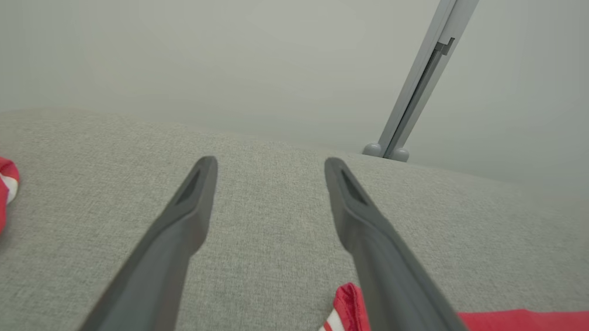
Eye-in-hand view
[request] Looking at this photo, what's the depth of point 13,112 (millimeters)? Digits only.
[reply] 331
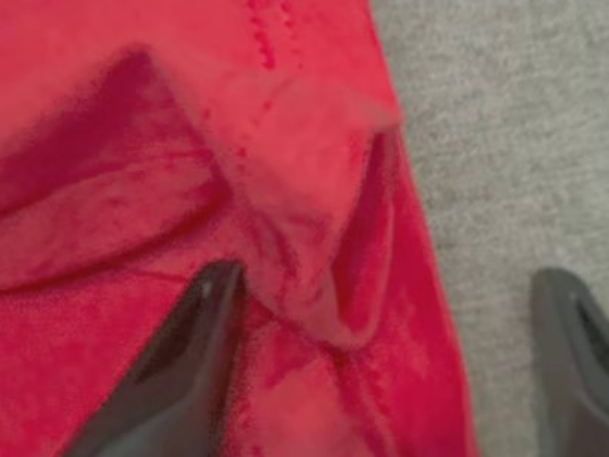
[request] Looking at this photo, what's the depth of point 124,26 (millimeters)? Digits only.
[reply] 114
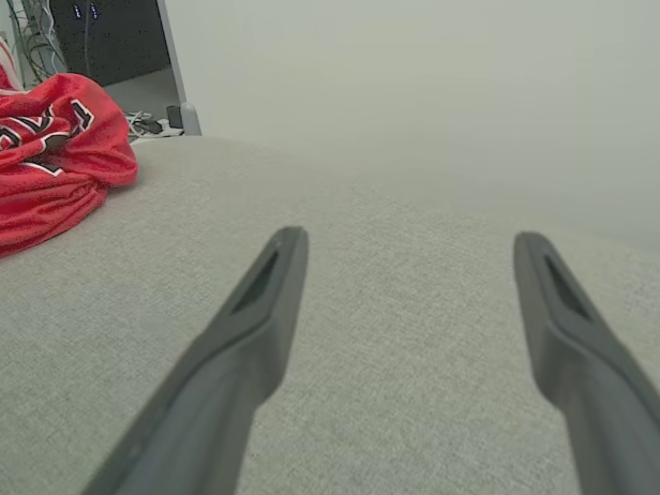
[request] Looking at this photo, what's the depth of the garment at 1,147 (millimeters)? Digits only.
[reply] 434
